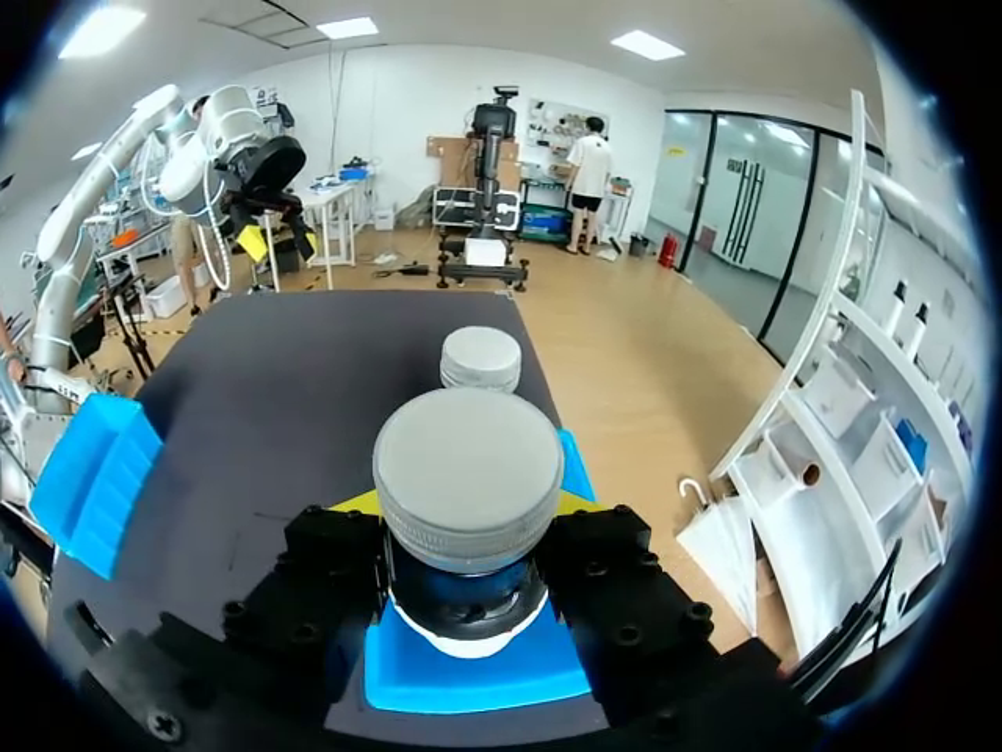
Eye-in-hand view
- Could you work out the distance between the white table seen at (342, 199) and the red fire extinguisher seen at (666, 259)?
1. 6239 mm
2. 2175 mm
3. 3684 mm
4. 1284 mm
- 3. 3684 mm
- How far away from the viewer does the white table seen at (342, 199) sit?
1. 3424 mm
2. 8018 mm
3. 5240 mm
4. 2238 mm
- 4. 2238 mm
